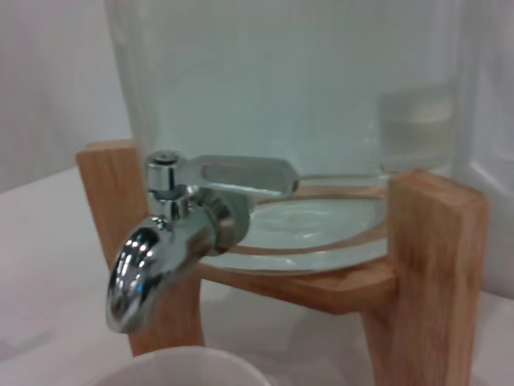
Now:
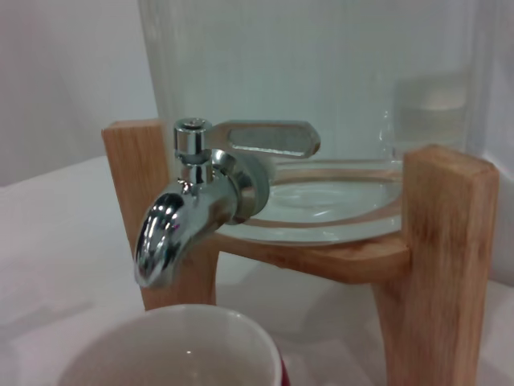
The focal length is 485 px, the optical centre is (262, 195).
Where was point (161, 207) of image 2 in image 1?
[135, 244]
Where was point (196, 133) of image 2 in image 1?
[169, 168]
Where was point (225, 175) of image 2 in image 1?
[202, 207]
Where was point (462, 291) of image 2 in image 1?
[451, 322]
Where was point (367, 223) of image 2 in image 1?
[352, 249]
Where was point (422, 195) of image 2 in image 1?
[407, 223]
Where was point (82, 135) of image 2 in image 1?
[62, 142]
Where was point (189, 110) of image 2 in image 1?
[163, 136]
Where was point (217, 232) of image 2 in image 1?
[197, 262]
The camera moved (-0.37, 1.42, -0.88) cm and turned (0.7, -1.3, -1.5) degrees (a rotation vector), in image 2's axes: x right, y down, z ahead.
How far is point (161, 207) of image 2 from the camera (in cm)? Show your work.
Same point in image 1: (135, 244)
Lens distortion: small
Corrected for the turn = (135, 244) rotated by (-0.7, 1.3, 1.5) degrees = (145, 247)
Shift in y = 247 - 207 = 40 px
Pixels from centre = 247 - 195 = 52 px
Depth = (focal length * move down - pixels from centre * move ahead) / shift = (485 * 1.42 - 52 * (-0.88)) / 40 = (688.7 - (-45.76)) / 40 = 734.46 / 40 = 18.4 cm
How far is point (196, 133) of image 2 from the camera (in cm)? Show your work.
Same point in image 1: (169, 168)
Lens distortion: small
Corrected for the turn = (169, 168) rotated by (-0.7, 1.3, 1.5) degrees = (181, 172)
Shift in y = 172 - 133 = 39 px
Pixels from centre = 172 - 195 = -23 px
Depth = (focal length * move down - pixels from centre * move ahead) / shift = (485 * 1.42 - (-23) * (-0.88)) / 39 = (688.7 - 20.24) / 39 = 668.46 / 39 = 17.1 cm
